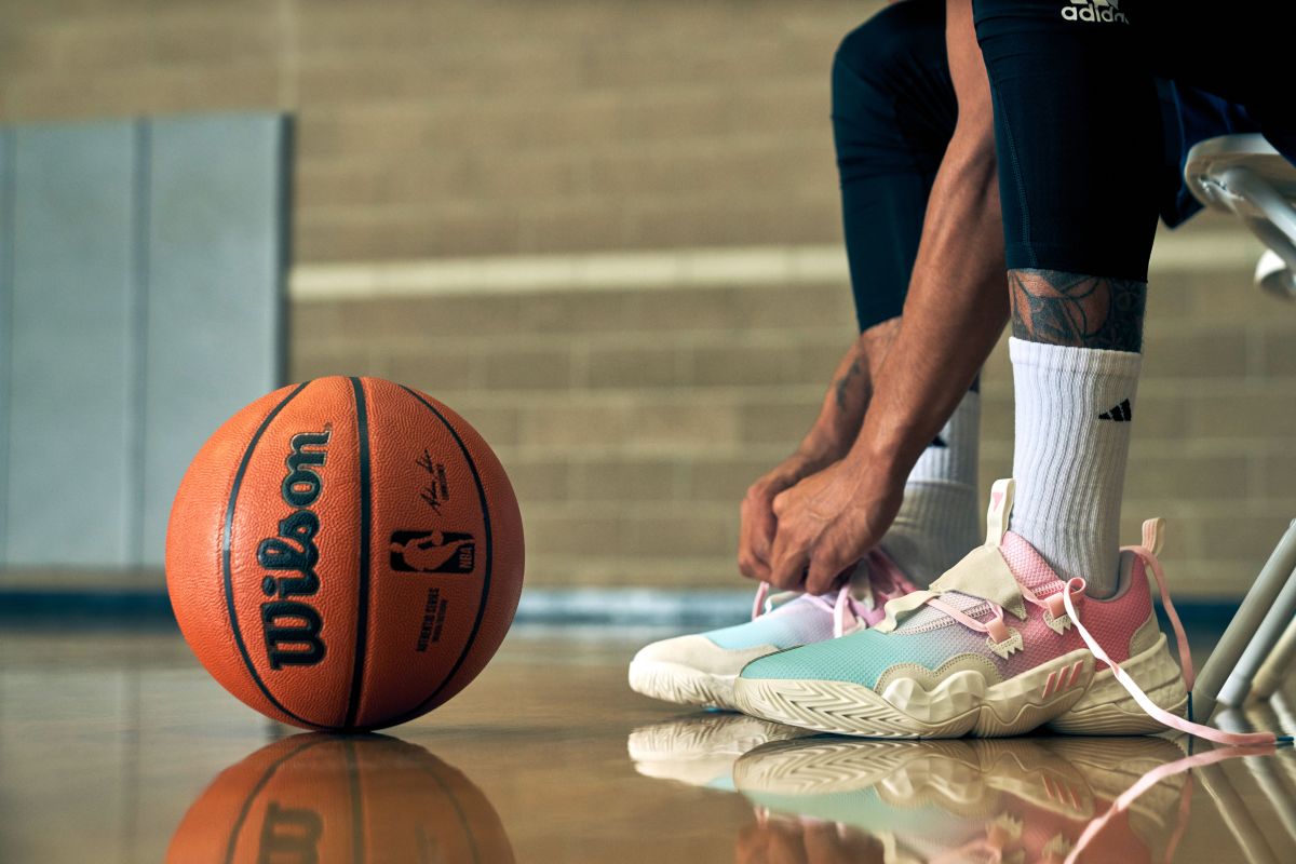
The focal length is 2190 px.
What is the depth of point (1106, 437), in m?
1.478
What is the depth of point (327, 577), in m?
1.465
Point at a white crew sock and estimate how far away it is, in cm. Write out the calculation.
Position in the image: (1074, 455)
Edge pixels: (1068, 349), (1091, 595)
Size in pixels = sqrt((1091 - 1068)**2 + (595 - 349)**2) = 247 px
Real size ~ 16.7 cm
Depth = focal length * real size / size in pixels = 2190 * 16.7 / 247 = 148.1 cm
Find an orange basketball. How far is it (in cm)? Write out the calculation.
Position in the image: (345, 553)
Edge pixels: (171, 595), (518, 514)
Size in pixels = sqrt((518 - 171)**2 + (595 - 514)**2) = 356 px
Real size ~ 24.4 cm
Depth = focal length * real size / size in pixels = 2190 * 24.4 / 356 = 150.1 cm
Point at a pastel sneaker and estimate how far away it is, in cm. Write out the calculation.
Position in the image: (990, 656)
Edge pixels: (733, 690), (1180, 629)
Size in pixels = sqrt((1180 - 733)**2 + (690 - 629)**2) = 451 px
Real size ~ 30.5 cm
Depth = focal length * real size / size in pixels = 2190 * 30.5 / 451 = 148.1 cm
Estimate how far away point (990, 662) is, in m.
1.475
